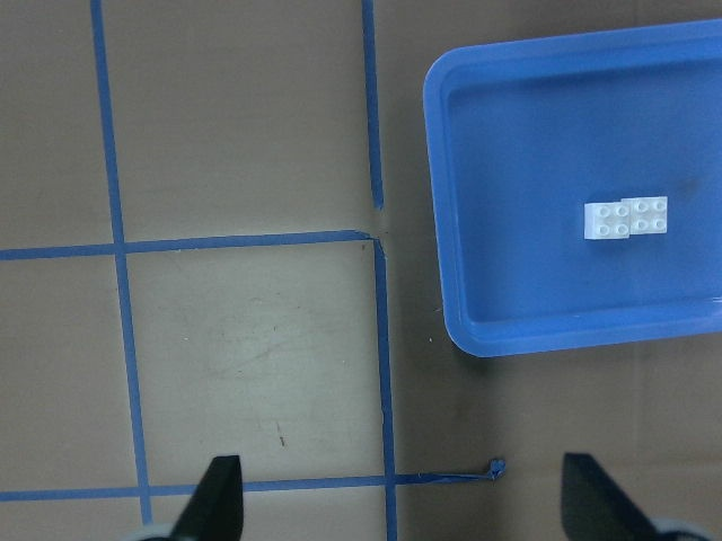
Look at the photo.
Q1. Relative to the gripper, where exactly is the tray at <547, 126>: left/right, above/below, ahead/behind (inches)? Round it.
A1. right 6, up 6, forward 13

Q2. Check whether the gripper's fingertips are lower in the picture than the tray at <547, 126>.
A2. yes

